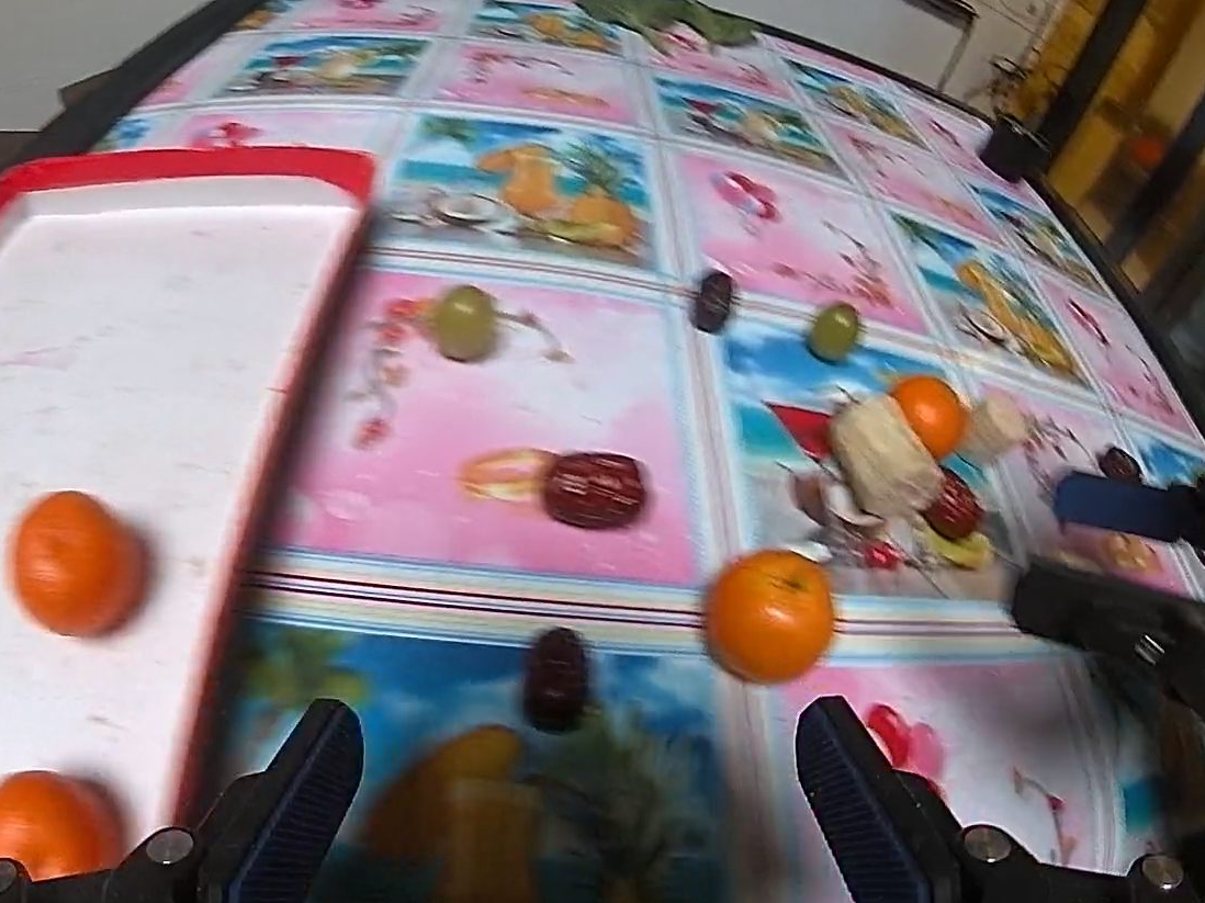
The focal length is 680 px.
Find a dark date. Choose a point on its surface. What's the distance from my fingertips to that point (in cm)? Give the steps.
Where the fingertips would meet: pixel (576, 702), depth ≈ 13.1 cm
Dark date: pixel (558, 677), depth ≈ 16.0 cm
Forward = object depth - fingertip depth = 16.0 - 13.1 = 2.9 cm
Right of the fingertips ≈ -0.5 cm
Down from the fingertips ≈ 0.2 cm
Total distance = √(forward² + right² + down²) = √(2.9² + (-0.5)² + 0.2²) = 2.9 cm
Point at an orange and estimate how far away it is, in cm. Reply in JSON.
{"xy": [768, 614], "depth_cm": 16.6}
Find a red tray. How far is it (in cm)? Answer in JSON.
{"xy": [305, 335], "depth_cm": 18.2}
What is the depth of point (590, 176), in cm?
31.5
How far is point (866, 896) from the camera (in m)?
0.077
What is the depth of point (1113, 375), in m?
0.350
